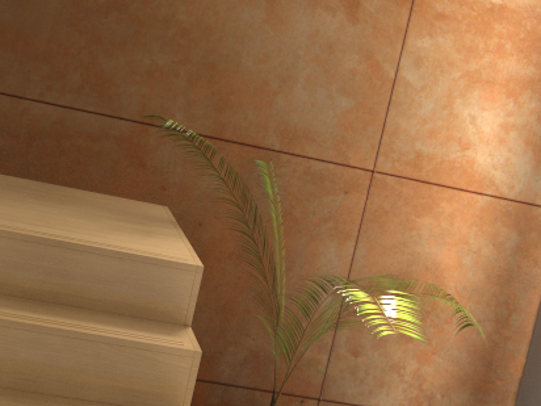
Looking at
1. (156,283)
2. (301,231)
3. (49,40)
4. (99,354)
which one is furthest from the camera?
(301,231)

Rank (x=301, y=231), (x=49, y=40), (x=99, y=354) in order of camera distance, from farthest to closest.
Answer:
(x=301, y=231)
(x=49, y=40)
(x=99, y=354)

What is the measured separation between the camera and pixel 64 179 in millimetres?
4243

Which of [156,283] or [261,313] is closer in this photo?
[156,283]

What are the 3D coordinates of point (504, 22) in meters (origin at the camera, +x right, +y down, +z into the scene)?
(0.91, -0.69, 4.46)

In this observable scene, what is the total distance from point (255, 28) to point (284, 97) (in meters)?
0.28

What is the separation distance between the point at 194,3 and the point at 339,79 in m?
0.62

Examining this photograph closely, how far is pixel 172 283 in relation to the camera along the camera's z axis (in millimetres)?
3354

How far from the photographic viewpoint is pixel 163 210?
4209mm

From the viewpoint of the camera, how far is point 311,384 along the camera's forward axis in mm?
4556

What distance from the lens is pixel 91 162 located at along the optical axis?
167 inches

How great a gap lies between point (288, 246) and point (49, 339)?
1.54 metres

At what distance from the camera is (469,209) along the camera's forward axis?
4563mm

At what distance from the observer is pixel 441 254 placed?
15.0 ft

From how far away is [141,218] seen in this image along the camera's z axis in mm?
3931

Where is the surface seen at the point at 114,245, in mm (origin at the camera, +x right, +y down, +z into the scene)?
(-449, 121, 3378)

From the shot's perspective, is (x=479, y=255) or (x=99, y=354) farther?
(x=479, y=255)

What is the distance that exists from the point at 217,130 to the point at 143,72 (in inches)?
13.6

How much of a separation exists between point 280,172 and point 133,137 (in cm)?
57

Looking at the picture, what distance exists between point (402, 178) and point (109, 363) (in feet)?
5.74

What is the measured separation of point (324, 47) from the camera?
4.34 m

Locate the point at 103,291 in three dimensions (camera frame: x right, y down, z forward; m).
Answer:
(-0.47, 0.25, 3.32)

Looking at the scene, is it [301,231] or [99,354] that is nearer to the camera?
[99,354]
